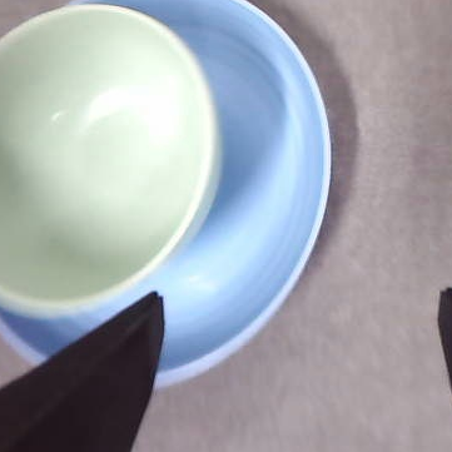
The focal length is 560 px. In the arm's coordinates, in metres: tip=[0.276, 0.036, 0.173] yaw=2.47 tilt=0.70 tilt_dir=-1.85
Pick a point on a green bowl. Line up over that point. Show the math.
Green bowl: pixel (77, 162)
Going straight down, the gripper lands at: (396, 321)
Gap right in the picture ≈ -0.172 m
Gap up in the picture ≈ 0.084 m
Picture right, in the arm's axes = (cos(yaw), sin(yaw)) = (cos(2.47), sin(2.47)) = (-0.783, 0.622)
Picture up, in the arm's axes = (-sin(yaw), cos(yaw)) = (-0.622, -0.783)
Move = gap right × picture right + gap up × picture up = -0.172 × (-0.783, 0.622) + 0.084 × (-0.622, -0.783) = (0.082, -0.173) m
New position = tip + move = (0.276, 0.036) + (0.082, -0.173) = (0.358, -0.137) m
Length of the move = √(0.082² + (-0.173)²) = 0.191 m
Lined up before the move (within 0.02 m)? 0.191 ≥ 0.02, so no
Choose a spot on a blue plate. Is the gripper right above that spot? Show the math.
Blue plate: pixel (227, 282)
Going straight down, the gripper lands at: (396, 321)
Gap right in the picture ≈ -0.081 m
Gap up in the picture ≈ 0.019 m
Picture right, in the arm's axes = (cos(yaw), sin(yaw)) = (cos(2.47), sin(2.47)) = (-0.783, 0.622)
Picture up, in the arm's axes = (-sin(yaw), cos(yaw)) = (-0.622, -0.783)
Move = gap right × picture right + gap up × picture up = -0.081 × (-0.783, 0.622) + 0.019 × (-0.622, -0.783) = (0.052, -0.065) m
New position = tip + move = (0.276, 0.036) + (0.052, -0.065) = (0.328, -0.029) m
Length of the move = √(0.052² + (-0.065)²) = 0.083 m
Lined up (within 0.02 m)? 0.083 ≥ 0.02, so no
